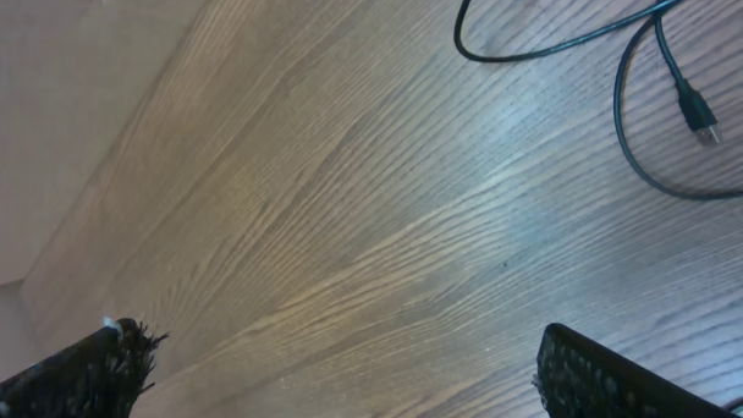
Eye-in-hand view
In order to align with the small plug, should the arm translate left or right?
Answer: right
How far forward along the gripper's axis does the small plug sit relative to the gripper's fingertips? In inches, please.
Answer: 8.0 inches
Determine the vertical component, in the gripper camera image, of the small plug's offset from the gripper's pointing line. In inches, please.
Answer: 0.2 inches up
